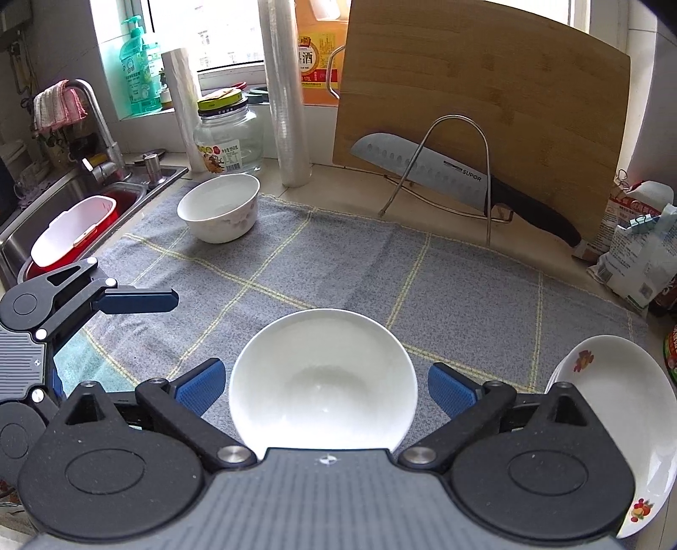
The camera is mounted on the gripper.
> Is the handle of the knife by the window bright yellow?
No, it's black.
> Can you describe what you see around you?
I see a kitchen counter covered by a grey cloth with yellow lines, with white bowls and plates on it. A large knife and a wooden board stand at the back near a window, beside a glass jar. A sink with a red and white container is on the left.
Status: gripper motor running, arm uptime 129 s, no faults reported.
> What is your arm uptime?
129 s
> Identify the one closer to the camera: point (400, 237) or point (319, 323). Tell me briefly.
Should be point (319, 323).
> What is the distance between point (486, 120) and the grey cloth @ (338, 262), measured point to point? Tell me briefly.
Roughly 237 mm in a straight line.
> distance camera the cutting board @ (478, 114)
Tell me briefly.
Somewhere near 282 mm.
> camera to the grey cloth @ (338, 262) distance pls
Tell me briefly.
Roughly 343 mm from the viewpoint.
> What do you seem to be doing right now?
I seem to be reaching for the white bowl between my open gripper fingers.
